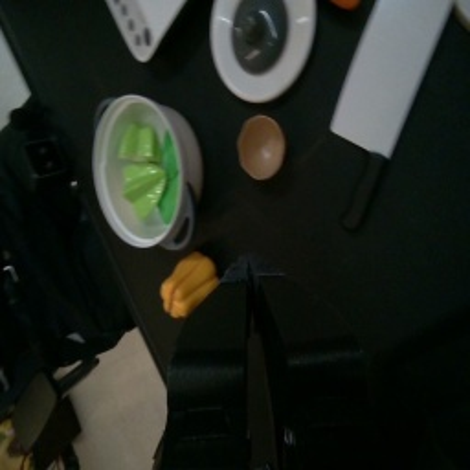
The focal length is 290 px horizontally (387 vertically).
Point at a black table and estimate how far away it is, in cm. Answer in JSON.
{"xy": [366, 276], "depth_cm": 27.0}
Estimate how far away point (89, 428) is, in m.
1.380
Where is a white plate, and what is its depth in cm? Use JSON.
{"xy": [263, 44], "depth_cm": 26.7}
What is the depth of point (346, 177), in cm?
26.6
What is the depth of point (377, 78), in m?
0.244
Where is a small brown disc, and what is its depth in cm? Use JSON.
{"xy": [263, 147], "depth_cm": 28.0}
